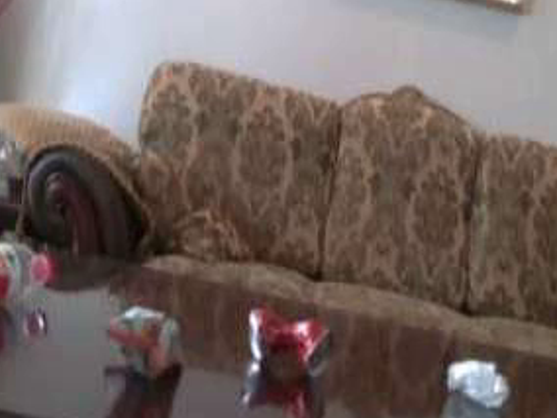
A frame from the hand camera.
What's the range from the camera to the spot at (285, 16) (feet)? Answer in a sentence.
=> The camera sees the spot at (285, 16) at a depth of 8.7 feet.
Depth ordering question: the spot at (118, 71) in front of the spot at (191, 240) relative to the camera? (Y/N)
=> N.
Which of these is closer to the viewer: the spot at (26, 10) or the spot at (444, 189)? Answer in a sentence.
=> Between the spot at (26, 10) and the spot at (444, 189), the one closer to the camera is the spot at (444, 189).
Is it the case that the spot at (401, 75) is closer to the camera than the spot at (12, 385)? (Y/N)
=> N.
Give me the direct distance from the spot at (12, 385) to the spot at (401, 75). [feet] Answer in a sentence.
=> The vector from the spot at (12, 385) to the spot at (401, 75) has a length of 7.2 feet.
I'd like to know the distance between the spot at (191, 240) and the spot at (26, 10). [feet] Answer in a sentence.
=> The real-world distance between the spot at (191, 240) and the spot at (26, 10) is approximately 4.4 feet.
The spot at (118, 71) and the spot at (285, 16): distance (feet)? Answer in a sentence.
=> A string stretched from the spot at (118, 71) to the spot at (285, 16) would measure 2.4 feet.
